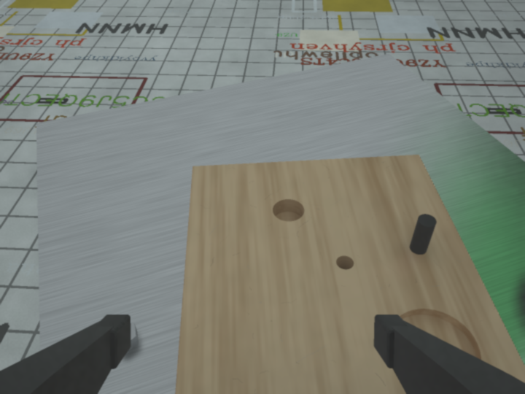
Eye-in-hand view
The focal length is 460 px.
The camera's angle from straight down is 47 deg.
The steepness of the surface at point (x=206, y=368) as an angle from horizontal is 0 deg.
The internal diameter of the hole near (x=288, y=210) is 1.8 cm.
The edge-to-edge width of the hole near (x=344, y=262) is 0.9 cm.
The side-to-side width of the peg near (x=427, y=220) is 0.9 cm.
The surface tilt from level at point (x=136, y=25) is 0 deg.
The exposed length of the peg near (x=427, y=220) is 2.1 cm.
